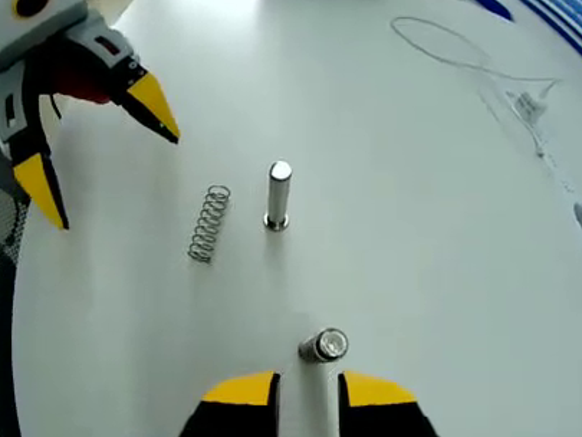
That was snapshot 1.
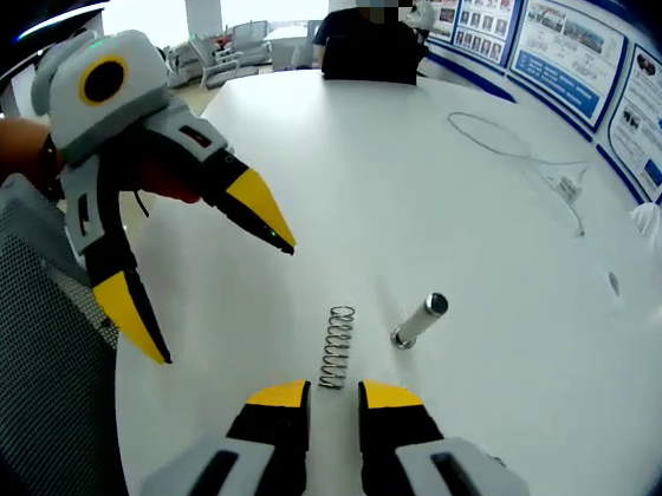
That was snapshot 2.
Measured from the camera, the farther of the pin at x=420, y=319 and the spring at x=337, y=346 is the spring.
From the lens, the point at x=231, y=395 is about 124 mm away.
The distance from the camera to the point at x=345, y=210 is 216 mm.
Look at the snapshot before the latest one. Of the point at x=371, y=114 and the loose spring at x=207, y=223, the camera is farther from the point at x=371, y=114.
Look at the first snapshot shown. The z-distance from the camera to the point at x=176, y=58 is 297 mm.
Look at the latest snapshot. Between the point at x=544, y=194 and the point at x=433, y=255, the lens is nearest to the point at x=433, y=255.
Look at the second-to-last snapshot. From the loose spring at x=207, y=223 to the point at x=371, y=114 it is 182 mm.
